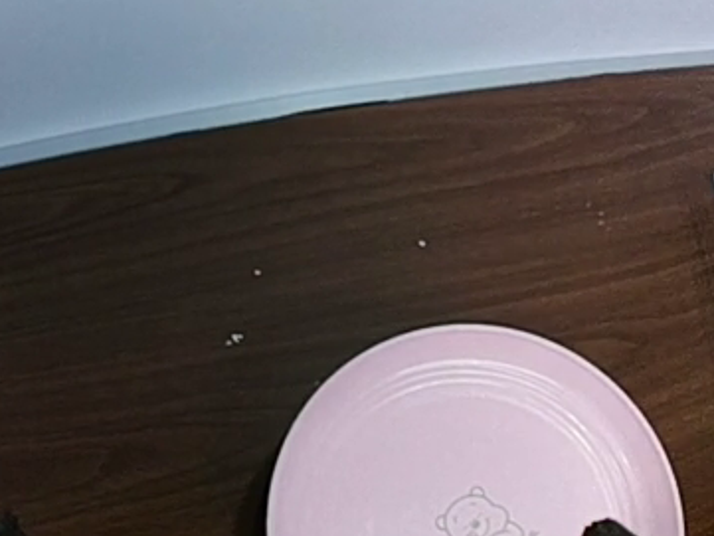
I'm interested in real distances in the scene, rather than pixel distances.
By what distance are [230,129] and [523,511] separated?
0.335 meters

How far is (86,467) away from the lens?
0.338m

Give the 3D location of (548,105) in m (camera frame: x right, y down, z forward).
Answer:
(0.162, -0.133, 0.531)

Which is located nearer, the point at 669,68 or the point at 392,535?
the point at 392,535

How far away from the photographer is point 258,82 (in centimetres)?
49.6

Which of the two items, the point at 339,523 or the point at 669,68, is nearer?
the point at 339,523

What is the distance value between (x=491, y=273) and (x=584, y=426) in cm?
14.0

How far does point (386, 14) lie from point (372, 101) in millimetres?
70

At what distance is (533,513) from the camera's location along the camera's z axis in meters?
0.301

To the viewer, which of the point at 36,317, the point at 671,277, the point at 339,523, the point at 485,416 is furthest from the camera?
the point at 671,277

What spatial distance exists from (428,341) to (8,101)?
34.9cm

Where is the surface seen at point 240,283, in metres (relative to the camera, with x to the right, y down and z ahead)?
(-0.073, 0.010, 0.413)

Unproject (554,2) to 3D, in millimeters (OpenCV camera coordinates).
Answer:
(172, -221, 519)

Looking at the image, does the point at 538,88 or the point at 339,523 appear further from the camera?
the point at 538,88

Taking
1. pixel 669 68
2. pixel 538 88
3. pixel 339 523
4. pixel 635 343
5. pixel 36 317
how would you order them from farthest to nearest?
pixel 669 68 > pixel 538 88 > pixel 635 343 > pixel 36 317 > pixel 339 523

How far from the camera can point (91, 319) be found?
38.8 centimetres

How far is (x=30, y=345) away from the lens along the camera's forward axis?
0.372m

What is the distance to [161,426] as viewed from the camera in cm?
35.7

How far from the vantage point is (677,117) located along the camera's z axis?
54.4cm

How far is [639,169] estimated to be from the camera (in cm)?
50.4

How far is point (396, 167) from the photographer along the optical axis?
18.78 inches

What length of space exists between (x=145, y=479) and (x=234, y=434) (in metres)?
0.056

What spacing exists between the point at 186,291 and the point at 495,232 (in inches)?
8.33
